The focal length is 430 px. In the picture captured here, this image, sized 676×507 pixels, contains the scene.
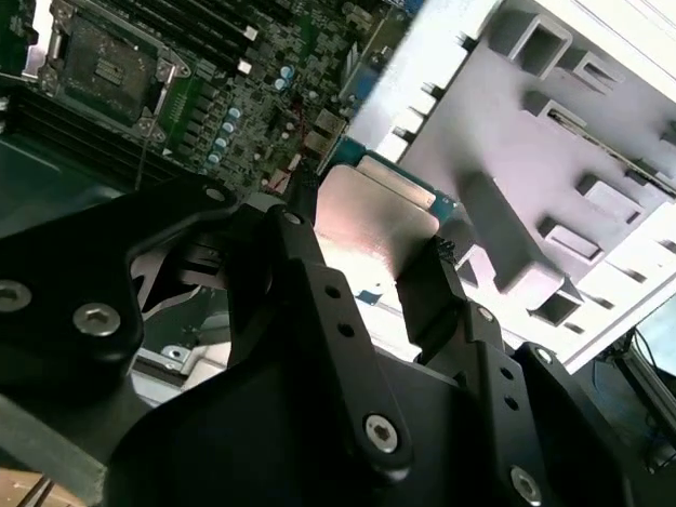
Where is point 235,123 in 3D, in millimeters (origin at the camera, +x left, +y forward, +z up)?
(78, 325, 99)

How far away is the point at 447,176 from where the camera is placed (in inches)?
14.27

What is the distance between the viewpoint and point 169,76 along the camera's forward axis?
0.31 metres

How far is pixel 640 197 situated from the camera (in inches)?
14.42

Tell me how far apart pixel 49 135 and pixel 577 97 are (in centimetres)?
41.0

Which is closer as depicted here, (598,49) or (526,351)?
(526,351)

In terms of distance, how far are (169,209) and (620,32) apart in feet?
1.14

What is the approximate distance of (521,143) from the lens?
34.5cm

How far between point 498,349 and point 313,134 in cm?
24.6

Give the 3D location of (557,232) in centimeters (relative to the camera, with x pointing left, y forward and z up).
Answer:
(-19.3, 37.6, 1.8)

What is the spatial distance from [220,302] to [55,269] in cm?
20.0

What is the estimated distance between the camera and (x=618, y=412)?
1.80m

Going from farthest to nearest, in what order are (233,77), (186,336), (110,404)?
(233,77), (186,336), (110,404)

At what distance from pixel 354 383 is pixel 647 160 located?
38.9 cm

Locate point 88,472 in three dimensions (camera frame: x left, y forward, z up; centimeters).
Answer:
(3.3, 5.6, -2.9)

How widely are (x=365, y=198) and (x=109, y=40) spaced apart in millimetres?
265

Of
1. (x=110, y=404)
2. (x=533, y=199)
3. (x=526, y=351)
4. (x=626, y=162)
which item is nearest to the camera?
(x=110, y=404)

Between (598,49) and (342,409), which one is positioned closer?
(342,409)

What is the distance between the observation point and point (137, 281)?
88 millimetres

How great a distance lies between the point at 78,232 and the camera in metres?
0.08

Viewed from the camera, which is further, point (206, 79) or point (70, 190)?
point (70, 190)

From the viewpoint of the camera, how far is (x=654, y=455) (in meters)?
1.94

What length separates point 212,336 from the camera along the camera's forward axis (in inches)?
9.99
